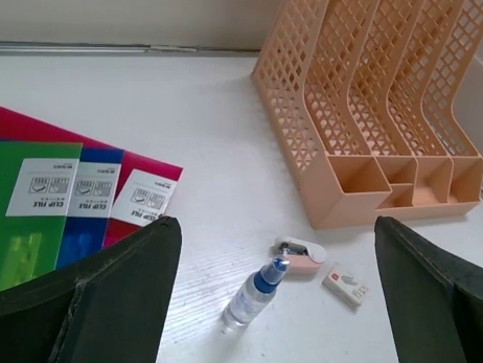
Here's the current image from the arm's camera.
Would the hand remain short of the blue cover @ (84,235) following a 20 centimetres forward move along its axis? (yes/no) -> No.
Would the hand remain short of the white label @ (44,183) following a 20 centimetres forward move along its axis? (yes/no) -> No.
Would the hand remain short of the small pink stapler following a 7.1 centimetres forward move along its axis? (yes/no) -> Yes.
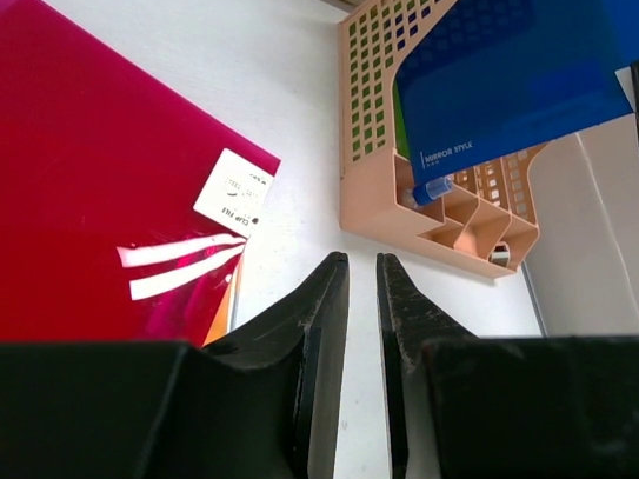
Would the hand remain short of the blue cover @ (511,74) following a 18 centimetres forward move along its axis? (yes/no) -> Yes.
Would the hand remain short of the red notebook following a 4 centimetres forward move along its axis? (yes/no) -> Yes.
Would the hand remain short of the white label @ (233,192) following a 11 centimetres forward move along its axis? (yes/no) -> Yes.
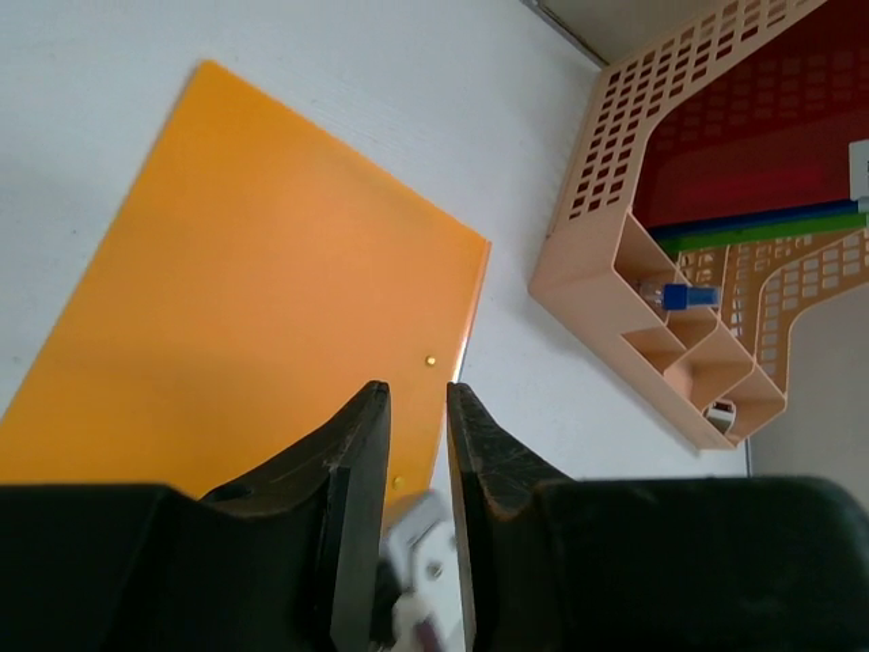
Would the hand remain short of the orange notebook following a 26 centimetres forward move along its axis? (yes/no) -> No.
